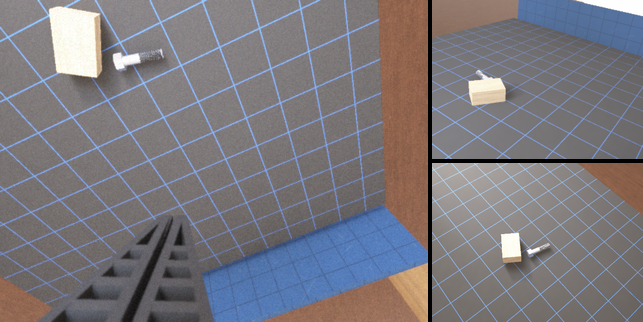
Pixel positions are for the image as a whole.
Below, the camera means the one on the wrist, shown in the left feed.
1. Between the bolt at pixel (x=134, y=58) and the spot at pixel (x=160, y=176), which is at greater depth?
The spot at pixel (x=160, y=176) is more distant.
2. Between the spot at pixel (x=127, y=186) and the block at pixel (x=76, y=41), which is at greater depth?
The spot at pixel (x=127, y=186) is more distant.
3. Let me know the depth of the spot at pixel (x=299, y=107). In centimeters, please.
It's roughly 42.7 centimeters from the lens.
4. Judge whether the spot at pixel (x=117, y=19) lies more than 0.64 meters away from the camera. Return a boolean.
false
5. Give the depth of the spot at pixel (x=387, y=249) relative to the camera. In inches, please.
Looks like 21.7 inches.
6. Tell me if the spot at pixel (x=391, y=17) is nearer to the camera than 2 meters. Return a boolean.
true
